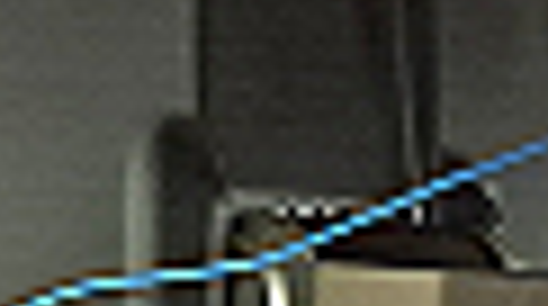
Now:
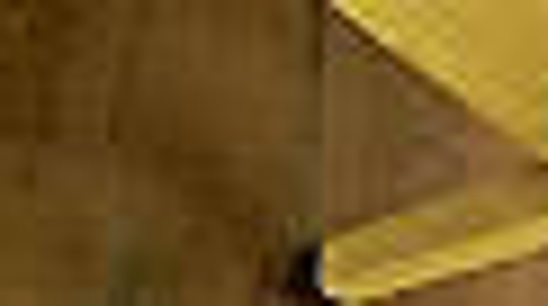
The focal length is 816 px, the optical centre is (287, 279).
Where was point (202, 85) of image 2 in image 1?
out of view
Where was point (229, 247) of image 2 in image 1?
out of view
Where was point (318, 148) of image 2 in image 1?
out of view
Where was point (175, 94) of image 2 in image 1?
out of view
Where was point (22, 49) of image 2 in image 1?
out of view
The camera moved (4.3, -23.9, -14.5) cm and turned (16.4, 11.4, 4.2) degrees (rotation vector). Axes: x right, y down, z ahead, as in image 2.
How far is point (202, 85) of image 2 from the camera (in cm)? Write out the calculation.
In image 1: out of view, so can't triangulate
Estimated depth ≈ 123.9 cm
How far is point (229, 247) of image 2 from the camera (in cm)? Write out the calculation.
In image 1: out of view, so can't triangulate
Estimated depth ≈ 120.9 cm
